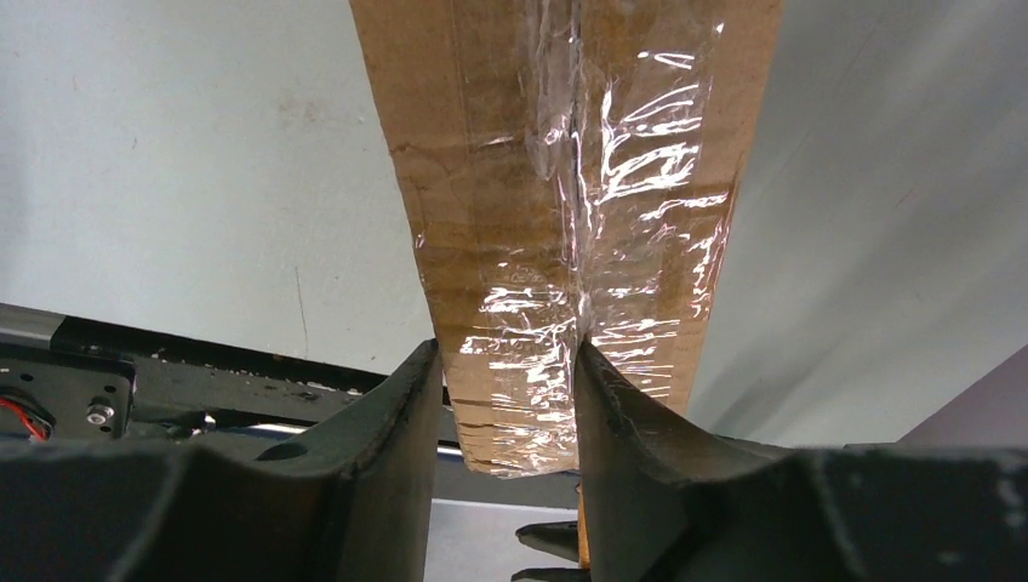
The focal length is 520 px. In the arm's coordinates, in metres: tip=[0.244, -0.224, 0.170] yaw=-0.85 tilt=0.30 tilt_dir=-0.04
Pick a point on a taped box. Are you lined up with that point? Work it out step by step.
Taped box: pixel (569, 108)
Going straight down, the gripper lands at: (509, 354)
Error right in the picture ≈ 0.012 m
Error up in the picture ≈ 0.071 m
Picture right, in the arm's axes = (cos(yaw), sin(yaw)) = (cos(-0.85), sin(-0.85)) = (0.660, -0.751)
Picture up, in the arm's axes = (-sin(yaw), cos(yaw)) = (0.751, 0.660)
Move = error right · picture right + error up · picture up = 0.012 · (0.660, -0.751) + 0.071 · (0.751, 0.660) = (0.061, 0.038) m
Target = tip + move = (0.244, -0.224) + (0.061, 0.038) = (0.305, -0.186) m
Distance to move = √(0.061² + 0.038²) = 0.072 m
Lined up (within 0.02 m)? 0.072 ≥ 0.02, so no
